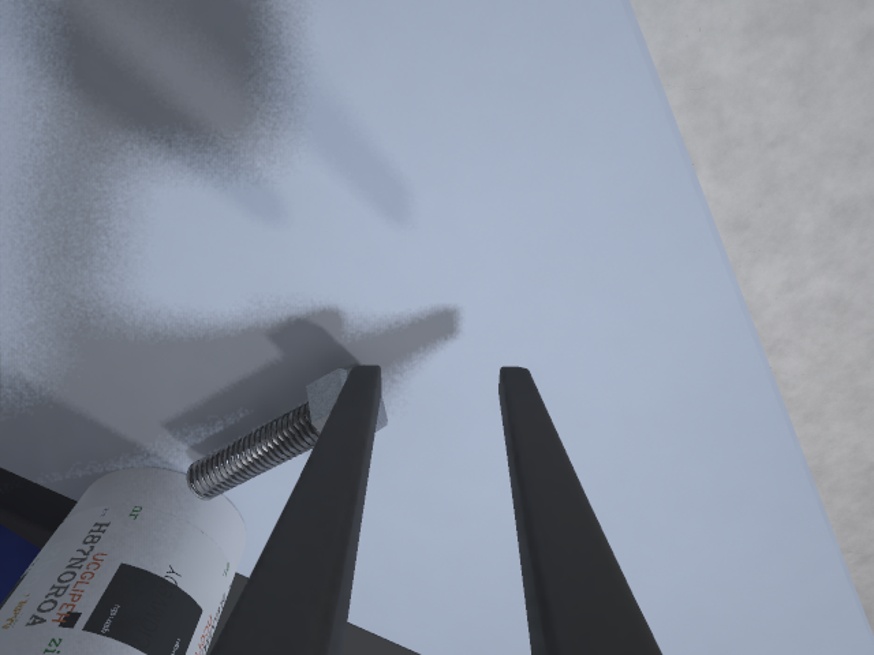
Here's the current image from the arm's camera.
I can touch the bolt seen at (272, 441) with my fingertips by moving 2 inches to the left, 1 inch down and 1 inch forward.
The left/right displacement of the spot at (67, 403) relative to the tool tip is 4 inches to the left.
The side of the gripper that the spot at (149, 289) is on is the left.
To line the gripper up with the spot at (429, 642) in its own frame, it must move 6 inches down.
To face the spot at (67, 403) head-on, the arm should shift in its camera frame down.
